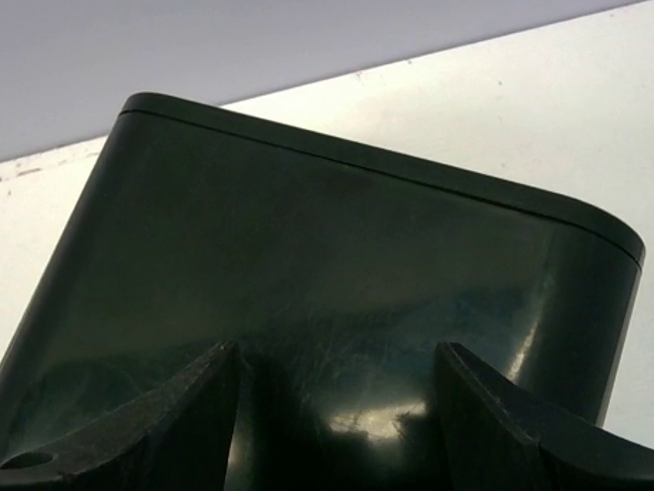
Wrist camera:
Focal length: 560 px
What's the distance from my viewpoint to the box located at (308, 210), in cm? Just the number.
17.5
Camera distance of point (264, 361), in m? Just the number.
0.164
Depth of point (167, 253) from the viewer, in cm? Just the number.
18.1
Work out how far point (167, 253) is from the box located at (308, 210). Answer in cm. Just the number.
4.8
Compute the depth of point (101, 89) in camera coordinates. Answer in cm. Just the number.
38.0
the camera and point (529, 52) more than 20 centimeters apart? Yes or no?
Yes.
